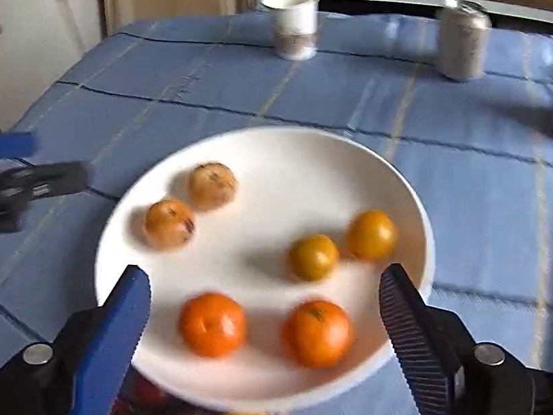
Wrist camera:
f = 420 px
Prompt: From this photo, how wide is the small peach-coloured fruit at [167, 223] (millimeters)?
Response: 41 mm.

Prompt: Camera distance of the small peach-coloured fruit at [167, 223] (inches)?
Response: 12.6 in.

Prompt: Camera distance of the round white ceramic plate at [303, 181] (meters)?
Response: 0.377 m.

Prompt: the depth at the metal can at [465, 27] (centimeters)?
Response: 42.7 cm.

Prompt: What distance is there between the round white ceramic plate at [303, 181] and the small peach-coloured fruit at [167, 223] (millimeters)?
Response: 129 mm.

